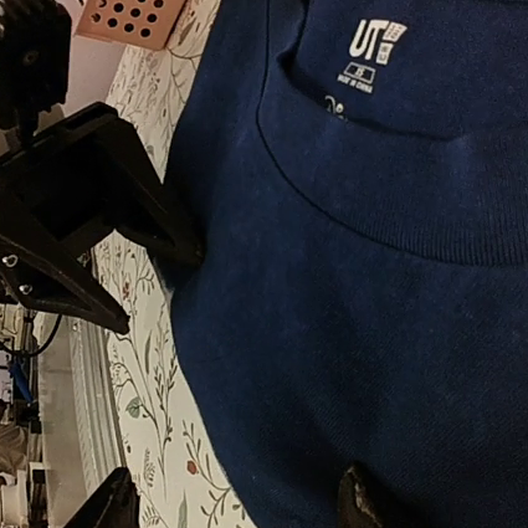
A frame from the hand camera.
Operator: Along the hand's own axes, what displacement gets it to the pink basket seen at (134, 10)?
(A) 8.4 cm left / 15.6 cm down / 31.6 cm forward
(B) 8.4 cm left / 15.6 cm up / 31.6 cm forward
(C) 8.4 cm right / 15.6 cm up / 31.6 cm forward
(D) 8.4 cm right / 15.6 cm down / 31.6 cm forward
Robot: (B)
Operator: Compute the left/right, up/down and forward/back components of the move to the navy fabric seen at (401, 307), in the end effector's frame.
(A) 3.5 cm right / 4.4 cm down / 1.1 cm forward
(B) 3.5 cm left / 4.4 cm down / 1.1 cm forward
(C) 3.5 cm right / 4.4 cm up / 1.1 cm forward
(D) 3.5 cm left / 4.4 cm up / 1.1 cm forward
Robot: (C)
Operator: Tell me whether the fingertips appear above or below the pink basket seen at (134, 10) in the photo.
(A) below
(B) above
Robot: (A)
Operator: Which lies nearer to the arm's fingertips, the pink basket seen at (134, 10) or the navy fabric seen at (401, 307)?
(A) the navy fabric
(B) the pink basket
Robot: (A)
